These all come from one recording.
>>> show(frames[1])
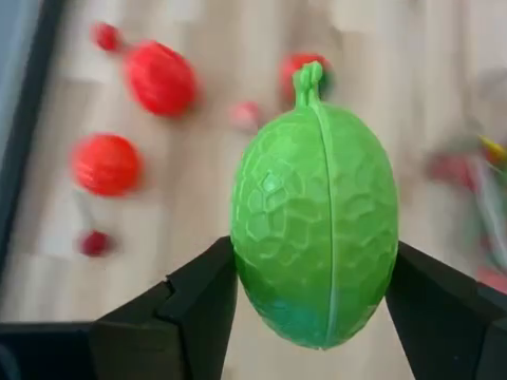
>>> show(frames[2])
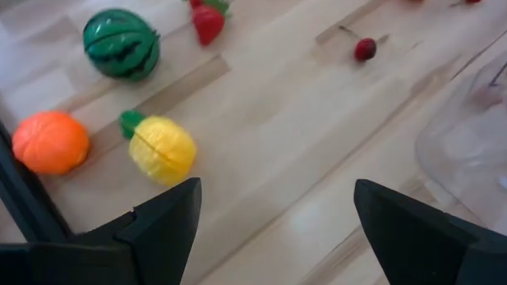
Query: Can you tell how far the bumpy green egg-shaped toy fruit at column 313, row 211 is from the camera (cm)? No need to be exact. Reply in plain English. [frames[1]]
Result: From the lens, the bumpy green egg-shaped toy fruit at column 313, row 211 is about 8cm away.
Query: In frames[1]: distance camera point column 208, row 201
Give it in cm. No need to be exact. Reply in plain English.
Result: Point column 208, row 201 appears at a camera distance of 31cm.
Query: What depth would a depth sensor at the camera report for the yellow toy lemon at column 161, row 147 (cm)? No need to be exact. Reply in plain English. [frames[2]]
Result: The yellow toy lemon at column 161, row 147 lies at roughly 21cm from the camera.
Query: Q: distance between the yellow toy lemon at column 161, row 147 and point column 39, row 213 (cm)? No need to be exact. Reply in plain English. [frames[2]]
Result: A straight line from the yellow toy lemon at column 161, row 147 to point column 39, row 213 would be 11cm long.
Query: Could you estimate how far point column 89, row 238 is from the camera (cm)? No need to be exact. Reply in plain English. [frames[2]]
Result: Looking through the camera, point column 89, row 238 is about 6cm away.
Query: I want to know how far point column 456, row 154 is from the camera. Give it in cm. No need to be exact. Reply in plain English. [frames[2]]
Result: From the lens, point column 456, row 154 is about 28cm away.
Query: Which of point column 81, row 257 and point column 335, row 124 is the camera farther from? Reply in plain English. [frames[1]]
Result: Comparing point column 335, row 124 and point column 81, row 257, the more distant object is point column 81, row 257.
